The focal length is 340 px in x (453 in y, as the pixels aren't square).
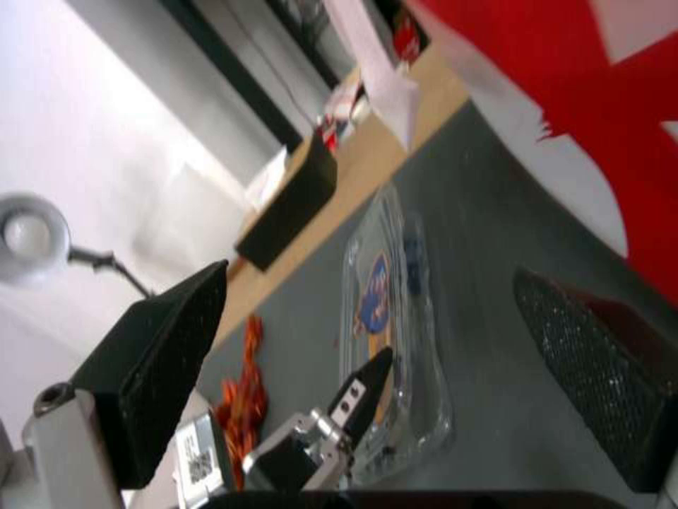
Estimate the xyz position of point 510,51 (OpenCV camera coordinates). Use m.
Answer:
(0.073, -0.065, 0.144)

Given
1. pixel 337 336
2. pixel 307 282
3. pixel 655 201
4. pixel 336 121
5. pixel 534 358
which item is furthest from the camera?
pixel 336 121

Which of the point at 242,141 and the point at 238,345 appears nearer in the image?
the point at 238,345

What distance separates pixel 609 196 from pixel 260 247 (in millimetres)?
635

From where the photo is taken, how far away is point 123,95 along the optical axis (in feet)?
2.419

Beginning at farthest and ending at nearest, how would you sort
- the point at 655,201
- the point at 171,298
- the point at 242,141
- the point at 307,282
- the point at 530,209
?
the point at 242,141 > the point at 307,282 > the point at 530,209 > the point at 655,201 > the point at 171,298

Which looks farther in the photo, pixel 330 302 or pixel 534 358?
pixel 330 302

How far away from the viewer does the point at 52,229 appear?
0.607m

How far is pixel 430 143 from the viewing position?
48.2 cm

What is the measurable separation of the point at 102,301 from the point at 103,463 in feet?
4.197

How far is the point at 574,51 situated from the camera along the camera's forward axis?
0.119 meters

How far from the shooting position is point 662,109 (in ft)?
0.352

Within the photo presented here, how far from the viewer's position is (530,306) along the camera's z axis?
4.34 inches

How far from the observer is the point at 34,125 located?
785 millimetres

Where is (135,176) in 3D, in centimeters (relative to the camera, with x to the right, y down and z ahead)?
(-50.8, -14.9, 84.8)

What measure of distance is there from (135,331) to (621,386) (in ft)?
0.364

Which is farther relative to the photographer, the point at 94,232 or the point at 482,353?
the point at 94,232

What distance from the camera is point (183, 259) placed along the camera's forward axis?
3.280ft

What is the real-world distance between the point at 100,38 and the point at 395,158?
62.0 centimetres

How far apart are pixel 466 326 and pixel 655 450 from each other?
23.3 centimetres

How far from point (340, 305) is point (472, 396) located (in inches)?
8.82

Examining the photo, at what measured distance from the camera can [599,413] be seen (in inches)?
3.21

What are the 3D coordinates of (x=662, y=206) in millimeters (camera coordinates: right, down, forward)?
(132, -15, 137)
